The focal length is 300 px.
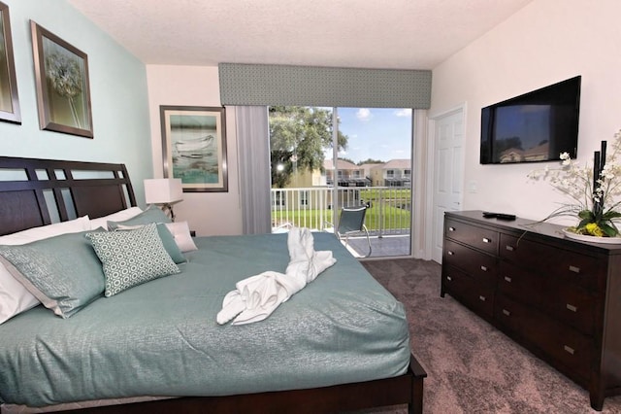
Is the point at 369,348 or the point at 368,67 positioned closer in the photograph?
the point at 369,348

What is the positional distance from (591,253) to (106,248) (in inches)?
103

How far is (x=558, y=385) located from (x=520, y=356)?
0.29 meters

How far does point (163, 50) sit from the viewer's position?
3287 millimetres

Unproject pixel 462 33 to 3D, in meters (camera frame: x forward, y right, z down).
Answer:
(2.99, 1.52, -1.74)

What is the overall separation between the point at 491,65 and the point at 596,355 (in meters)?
2.59

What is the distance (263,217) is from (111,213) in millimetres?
1787

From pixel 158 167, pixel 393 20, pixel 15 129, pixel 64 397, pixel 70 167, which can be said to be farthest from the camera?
pixel 158 167

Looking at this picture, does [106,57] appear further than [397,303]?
Yes

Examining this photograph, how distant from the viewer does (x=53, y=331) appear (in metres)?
1.23

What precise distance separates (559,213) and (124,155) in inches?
157

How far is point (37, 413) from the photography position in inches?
48.4

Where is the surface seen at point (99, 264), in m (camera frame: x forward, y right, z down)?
(1.60, -1.13, 0.31)

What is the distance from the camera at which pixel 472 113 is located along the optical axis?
128 inches

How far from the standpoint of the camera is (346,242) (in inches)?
188

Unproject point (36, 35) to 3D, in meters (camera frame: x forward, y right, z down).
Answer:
(2.00, -1.83, -1.14)

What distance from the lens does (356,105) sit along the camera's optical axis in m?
4.00

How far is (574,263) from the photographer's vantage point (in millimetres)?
1717

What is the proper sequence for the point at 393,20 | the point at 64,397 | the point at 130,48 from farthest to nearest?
the point at 130,48, the point at 393,20, the point at 64,397

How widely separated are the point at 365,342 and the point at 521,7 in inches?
119

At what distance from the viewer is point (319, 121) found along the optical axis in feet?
13.9

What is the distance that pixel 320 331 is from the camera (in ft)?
4.40

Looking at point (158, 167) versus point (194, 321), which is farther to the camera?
point (158, 167)
